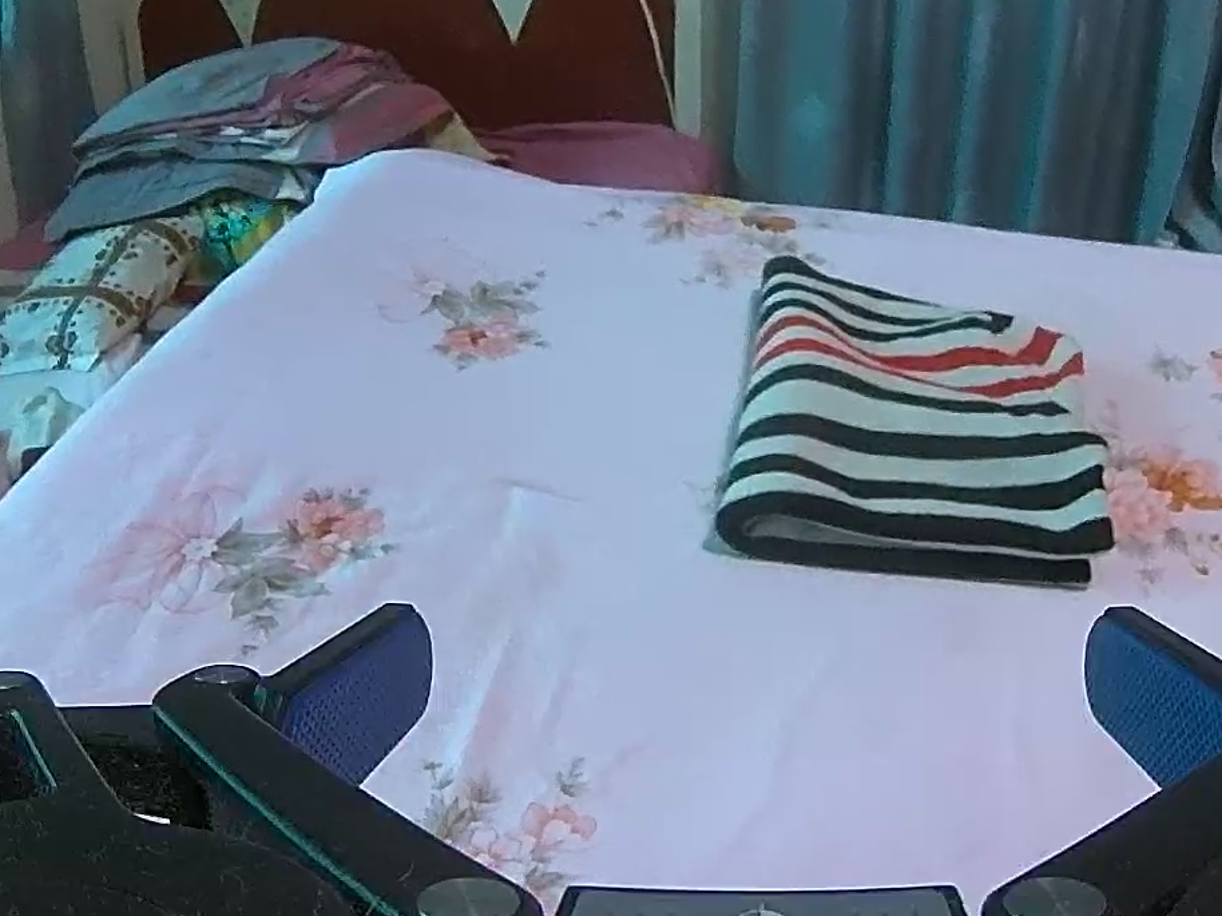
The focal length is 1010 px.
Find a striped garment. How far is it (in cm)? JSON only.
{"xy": [917, 447], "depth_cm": 65.5}
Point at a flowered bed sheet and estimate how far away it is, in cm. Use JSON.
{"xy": [630, 654], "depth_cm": 56.6}
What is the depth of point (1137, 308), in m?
0.907
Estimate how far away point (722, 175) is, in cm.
199.9
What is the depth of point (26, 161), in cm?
177.0
